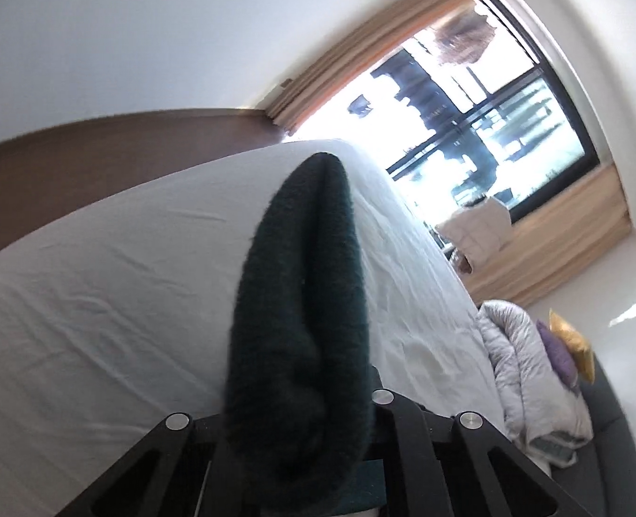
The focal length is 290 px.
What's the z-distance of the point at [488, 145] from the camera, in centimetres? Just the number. 232.2
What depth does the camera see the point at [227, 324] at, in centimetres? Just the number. 23.9
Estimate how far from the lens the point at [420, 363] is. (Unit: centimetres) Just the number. 50.6
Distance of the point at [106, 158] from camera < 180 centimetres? Yes
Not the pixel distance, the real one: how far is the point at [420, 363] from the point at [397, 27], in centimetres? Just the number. 220.5
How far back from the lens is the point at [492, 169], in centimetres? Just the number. 249.5
